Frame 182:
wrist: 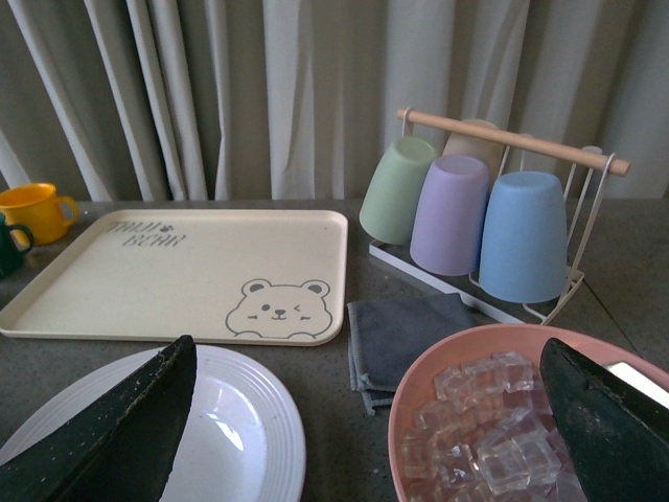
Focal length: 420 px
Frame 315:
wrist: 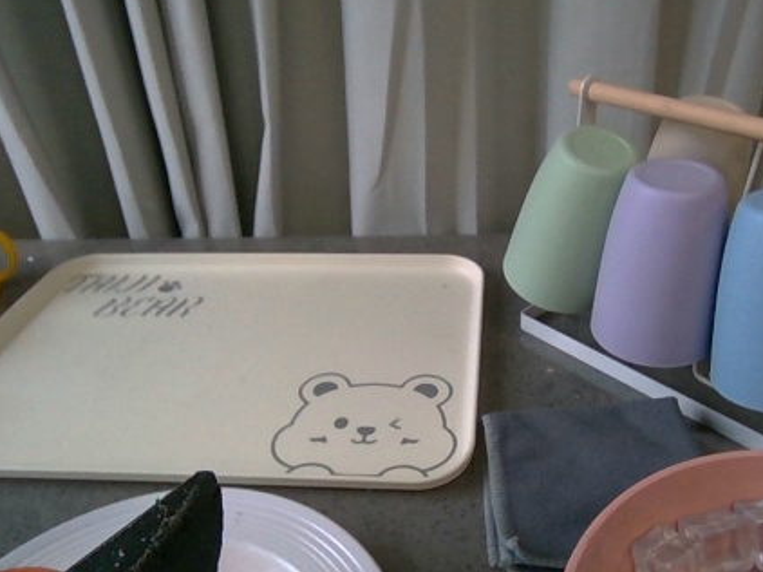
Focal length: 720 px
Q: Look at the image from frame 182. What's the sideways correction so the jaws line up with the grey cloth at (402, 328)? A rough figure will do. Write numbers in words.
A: Two inches right
